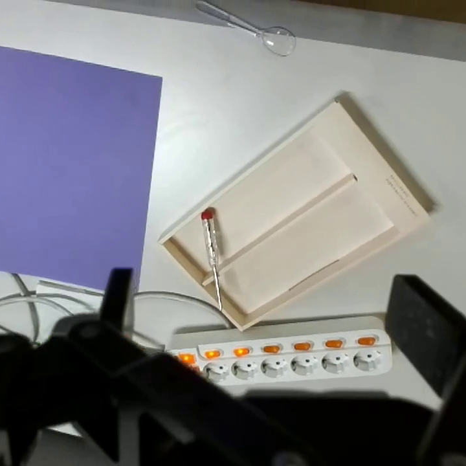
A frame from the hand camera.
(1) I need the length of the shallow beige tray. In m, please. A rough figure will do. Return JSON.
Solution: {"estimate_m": 0.28}
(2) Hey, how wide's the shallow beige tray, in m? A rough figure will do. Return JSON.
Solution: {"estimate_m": 0.19}
